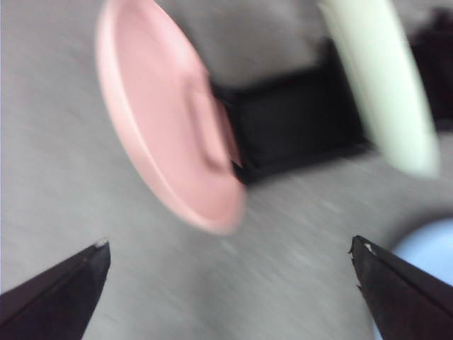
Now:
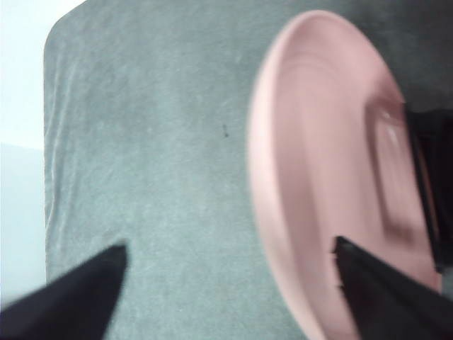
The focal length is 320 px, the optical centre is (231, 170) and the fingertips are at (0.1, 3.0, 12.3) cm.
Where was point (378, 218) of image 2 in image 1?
[198, 156]
